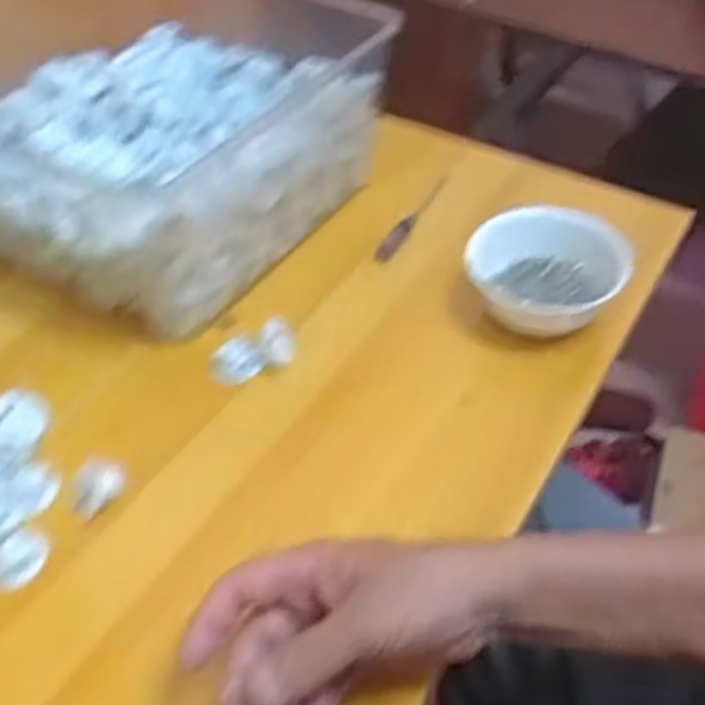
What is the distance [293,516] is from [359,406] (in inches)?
3.50

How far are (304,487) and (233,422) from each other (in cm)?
6.4

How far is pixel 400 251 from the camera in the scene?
73.2 cm

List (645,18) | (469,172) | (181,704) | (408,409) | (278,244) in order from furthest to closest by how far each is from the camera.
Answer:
(645,18), (469,172), (278,244), (408,409), (181,704)

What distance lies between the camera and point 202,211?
63.2cm

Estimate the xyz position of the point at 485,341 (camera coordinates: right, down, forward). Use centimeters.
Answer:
(9.6, -0.7, 64.5)

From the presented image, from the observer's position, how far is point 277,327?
64.5 cm

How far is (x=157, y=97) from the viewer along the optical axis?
772mm

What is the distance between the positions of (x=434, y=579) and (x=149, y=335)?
331 millimetres

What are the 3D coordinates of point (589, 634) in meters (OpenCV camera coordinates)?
(0.116, 0.139, 0.437)

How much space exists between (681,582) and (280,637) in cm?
19.7

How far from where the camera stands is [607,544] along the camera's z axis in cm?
43.8

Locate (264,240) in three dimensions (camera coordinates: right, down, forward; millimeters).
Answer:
(-63, -83, 692)

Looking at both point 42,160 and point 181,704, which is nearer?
point 181,704

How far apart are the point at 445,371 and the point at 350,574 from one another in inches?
8.75

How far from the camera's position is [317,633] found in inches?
16.63

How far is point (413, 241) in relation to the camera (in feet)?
2.418

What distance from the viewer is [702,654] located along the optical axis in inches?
16.80

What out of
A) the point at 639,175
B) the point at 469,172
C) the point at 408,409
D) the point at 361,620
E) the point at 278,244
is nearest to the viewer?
the point at 361,620

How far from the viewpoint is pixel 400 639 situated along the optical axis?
420 mm

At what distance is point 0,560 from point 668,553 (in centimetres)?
36.2

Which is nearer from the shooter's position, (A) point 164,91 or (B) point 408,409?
(B) point 408,409

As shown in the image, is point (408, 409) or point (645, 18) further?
point (645, 18)
